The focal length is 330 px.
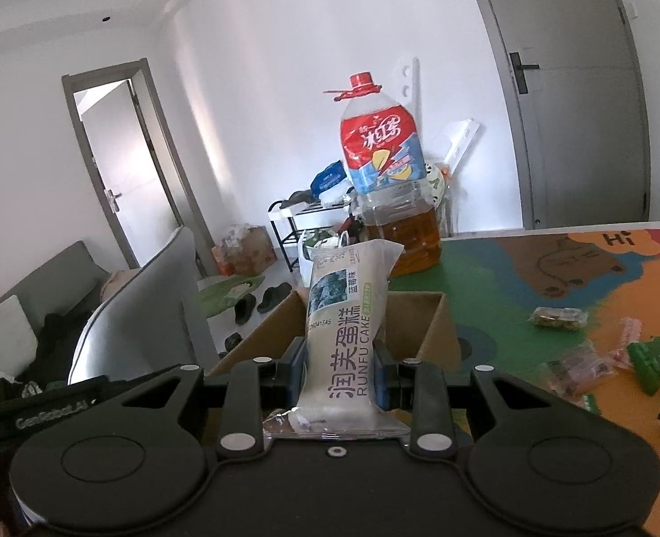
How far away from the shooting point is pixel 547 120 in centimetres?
137.8

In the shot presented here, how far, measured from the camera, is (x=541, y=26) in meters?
1.11

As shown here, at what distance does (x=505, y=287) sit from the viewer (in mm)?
385

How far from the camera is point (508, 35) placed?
123.1 centimetres

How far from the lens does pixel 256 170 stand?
2.38 m

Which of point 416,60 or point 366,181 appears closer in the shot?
point 366,181

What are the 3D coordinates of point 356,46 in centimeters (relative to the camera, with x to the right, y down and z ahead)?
(14.8, -127.2, 161.8)

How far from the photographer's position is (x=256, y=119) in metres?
2.15

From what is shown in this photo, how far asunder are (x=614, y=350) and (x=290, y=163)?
7.294 feet

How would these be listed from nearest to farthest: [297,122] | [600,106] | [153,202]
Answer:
[600,106]
[297,122]
[153,202]

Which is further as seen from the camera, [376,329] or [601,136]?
[601,136]

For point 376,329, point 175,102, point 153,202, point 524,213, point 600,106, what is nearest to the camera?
point 376,329

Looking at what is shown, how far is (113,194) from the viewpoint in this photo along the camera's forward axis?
2.60m

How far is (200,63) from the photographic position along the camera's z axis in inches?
82.30

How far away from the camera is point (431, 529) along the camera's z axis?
1.40 inches

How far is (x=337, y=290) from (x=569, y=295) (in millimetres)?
329

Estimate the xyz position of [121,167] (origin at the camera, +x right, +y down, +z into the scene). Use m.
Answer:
(-1.877, -0.899, 2.487)

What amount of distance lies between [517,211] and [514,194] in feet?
0.35

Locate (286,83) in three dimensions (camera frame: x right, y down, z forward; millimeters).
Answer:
(-286, -1192, 1914)

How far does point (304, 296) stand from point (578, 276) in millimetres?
347

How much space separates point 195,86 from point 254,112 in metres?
0.65

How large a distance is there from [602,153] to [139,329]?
2082mm

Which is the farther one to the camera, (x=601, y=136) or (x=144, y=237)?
(x=144, y=237)
